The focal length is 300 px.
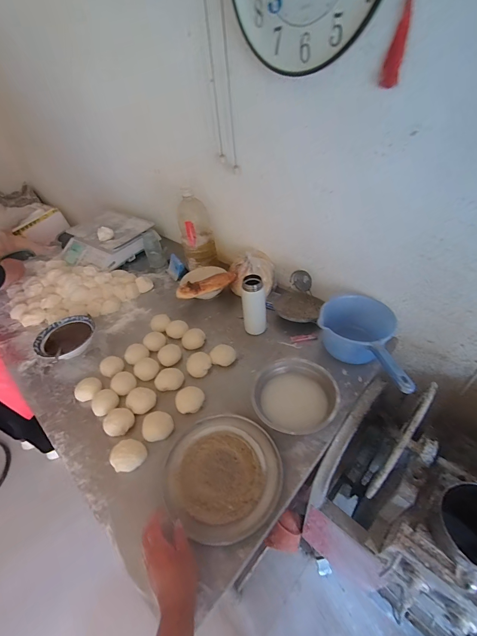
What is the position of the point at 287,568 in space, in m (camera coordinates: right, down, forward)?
(0.178, 0.919, 1.089)

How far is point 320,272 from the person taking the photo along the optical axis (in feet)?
2.954

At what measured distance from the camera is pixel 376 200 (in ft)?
2.197

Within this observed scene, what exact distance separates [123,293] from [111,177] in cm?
92.4

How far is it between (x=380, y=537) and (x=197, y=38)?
4.289 feet

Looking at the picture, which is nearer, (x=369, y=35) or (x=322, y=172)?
(x=369, y=35)

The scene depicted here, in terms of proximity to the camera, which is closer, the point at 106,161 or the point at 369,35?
the point at 369,35

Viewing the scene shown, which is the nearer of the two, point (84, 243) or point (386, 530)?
point (386, 530)

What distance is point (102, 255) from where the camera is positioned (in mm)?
1241

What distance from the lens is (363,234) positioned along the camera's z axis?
74.1 cm

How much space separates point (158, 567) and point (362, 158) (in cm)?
82.8

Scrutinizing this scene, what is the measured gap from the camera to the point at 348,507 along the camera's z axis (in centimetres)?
120.0

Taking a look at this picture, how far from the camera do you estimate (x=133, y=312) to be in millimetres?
1043

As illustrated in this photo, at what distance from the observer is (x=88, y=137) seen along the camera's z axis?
1.607 m

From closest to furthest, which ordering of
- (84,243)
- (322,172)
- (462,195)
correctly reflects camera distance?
(462,195) < (322,172) < (84,243)

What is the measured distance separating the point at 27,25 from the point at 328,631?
326.6 cm

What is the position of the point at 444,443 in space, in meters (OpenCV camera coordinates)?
(0.504, 0.307, 0.726)

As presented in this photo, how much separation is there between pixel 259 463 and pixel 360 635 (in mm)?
888

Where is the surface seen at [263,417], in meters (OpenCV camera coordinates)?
(0.055, 0.220, 0.651)

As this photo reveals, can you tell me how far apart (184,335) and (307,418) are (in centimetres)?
42.3

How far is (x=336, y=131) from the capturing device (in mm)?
639

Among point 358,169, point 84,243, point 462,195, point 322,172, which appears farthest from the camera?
point 84,243

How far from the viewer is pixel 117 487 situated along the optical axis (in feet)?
1.973
